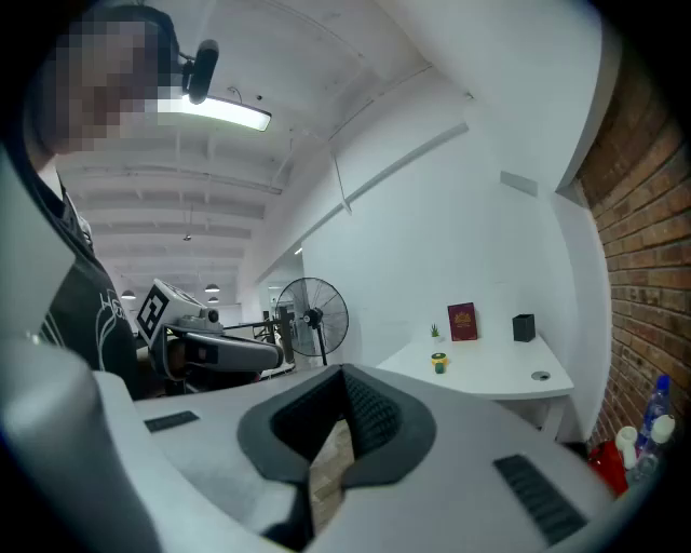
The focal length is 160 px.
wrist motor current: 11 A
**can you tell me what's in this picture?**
it's a fisheye view from a grey and black gripper in a white room, with a person on the left, a big fan, a white table with a few small things on it, and a brick wall with some bottles on the right.

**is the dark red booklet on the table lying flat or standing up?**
standing upright

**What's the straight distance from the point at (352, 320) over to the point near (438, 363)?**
1.00 m.

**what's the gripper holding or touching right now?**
it doesn't seem to be holding anything.

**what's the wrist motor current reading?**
11 A

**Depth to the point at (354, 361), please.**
1.51 m.

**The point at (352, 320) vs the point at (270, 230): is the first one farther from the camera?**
No.

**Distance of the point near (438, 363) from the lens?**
0.58 m.

